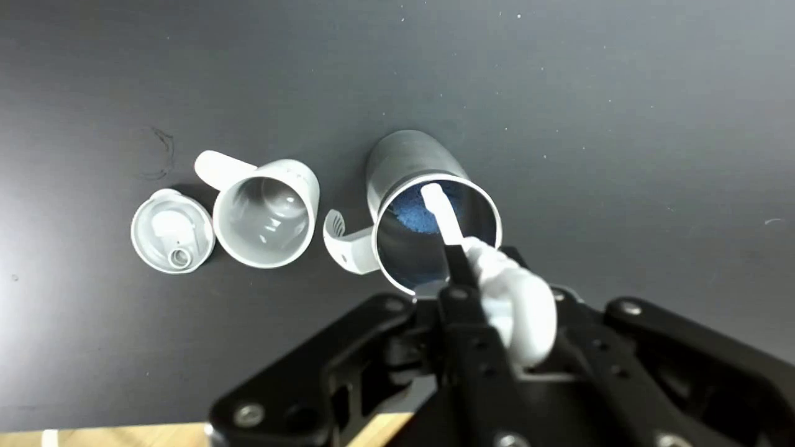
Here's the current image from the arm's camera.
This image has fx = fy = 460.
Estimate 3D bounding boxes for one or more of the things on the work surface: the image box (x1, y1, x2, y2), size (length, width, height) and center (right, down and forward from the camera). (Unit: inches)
1. white mug: [194, 151, 320, 268]; [4.2, 3.5, 5.0]; [-5.0, -0.9, 17.7] in

